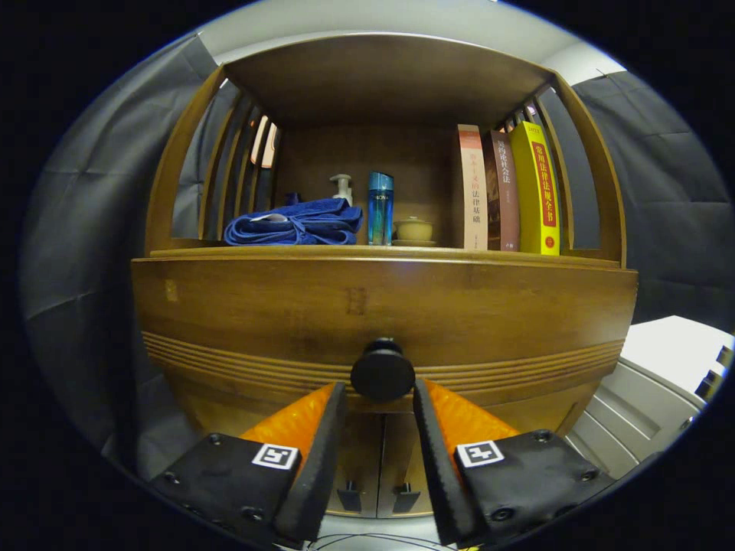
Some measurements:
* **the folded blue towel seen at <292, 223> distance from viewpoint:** 313 millimetres
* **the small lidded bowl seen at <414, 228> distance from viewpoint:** 478 millimetres
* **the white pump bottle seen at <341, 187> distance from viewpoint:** 533 millimetres
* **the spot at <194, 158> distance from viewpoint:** 809 millimetres
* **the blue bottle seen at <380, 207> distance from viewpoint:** 508 millimetres
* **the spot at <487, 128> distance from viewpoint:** 497 millimetres
